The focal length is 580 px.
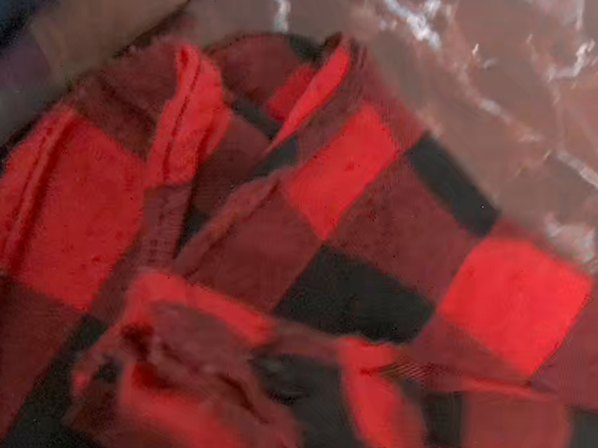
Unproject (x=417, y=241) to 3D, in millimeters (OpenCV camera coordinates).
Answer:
(36, 4, 178)

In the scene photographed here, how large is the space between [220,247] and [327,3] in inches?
3.93

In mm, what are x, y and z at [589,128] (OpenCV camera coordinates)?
(124, -41, 236)

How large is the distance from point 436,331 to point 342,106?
6.8 cm

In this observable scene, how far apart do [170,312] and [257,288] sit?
24mm

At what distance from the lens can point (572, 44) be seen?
24.7 cm

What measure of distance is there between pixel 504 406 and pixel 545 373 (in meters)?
0.02

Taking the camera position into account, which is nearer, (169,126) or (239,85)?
(169,126)

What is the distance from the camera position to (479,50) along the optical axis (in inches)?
9.12

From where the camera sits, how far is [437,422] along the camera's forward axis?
15.0 centimetres

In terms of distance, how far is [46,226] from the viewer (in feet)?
0.57

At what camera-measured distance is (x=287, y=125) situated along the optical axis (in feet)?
0.59

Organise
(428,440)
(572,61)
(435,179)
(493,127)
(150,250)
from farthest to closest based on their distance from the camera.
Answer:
1. (572,61)
2. (493,127)
3. (435,179)
4. (150,250)
5. (428,440)

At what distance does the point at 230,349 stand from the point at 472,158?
4.64 inches

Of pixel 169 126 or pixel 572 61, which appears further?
pixel 572 61

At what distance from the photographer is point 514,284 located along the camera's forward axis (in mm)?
169

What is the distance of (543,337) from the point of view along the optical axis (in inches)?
6.45

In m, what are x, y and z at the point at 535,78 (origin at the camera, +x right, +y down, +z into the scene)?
(0.097, -0.059, 0.236)

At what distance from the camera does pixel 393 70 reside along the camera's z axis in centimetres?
21.9

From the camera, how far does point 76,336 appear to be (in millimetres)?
165

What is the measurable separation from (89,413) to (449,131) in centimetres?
14.1

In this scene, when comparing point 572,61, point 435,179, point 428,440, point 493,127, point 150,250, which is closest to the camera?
point 428,440

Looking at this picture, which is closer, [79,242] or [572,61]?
[79,242]
